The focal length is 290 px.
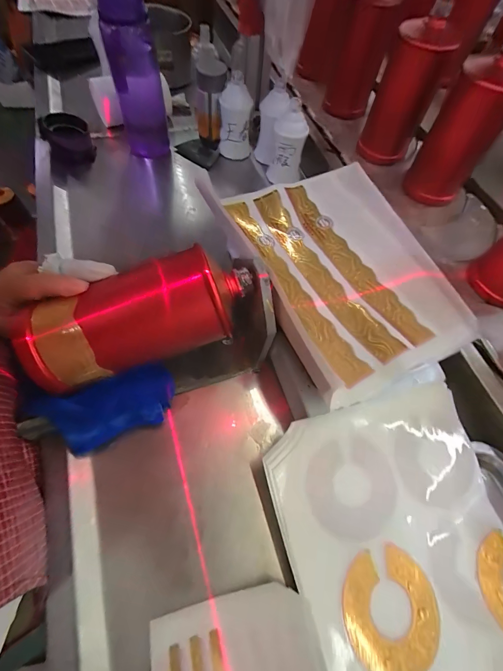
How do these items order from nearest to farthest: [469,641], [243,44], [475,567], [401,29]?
1. [469,641]
2. [475,567]
3. [401,29]
4. [243,44]

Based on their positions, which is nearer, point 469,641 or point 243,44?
point 469,641

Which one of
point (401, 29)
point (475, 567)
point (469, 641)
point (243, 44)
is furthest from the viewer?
point (243, 44)

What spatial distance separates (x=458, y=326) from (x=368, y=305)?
0.354ft

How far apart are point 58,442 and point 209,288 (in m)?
0.223

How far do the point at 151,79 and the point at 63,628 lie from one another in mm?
699

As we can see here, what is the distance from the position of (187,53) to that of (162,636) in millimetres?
970

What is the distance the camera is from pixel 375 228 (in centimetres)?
40.4

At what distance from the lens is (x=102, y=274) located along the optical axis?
250 mm

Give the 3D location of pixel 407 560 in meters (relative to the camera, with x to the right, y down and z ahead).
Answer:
(0.144, 0.209, 0.272)

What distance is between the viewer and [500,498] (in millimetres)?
309

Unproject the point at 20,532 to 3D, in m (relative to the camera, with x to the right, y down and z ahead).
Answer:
(-0.158, 0.135, 0.200)

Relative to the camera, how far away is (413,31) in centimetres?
41.2

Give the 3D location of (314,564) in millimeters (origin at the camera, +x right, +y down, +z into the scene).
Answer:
(55, 200, 256)

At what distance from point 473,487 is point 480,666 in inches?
5.48

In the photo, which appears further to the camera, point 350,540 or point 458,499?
point 458,499

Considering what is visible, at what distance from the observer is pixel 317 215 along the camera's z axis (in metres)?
0.416

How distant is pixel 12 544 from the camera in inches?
7.42

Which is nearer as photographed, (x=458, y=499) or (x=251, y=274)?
(x=251, y=274)

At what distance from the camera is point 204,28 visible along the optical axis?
1.714ft

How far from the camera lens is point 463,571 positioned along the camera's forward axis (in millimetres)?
276

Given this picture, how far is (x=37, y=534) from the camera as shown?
0.721ft

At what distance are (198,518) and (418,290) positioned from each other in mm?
355
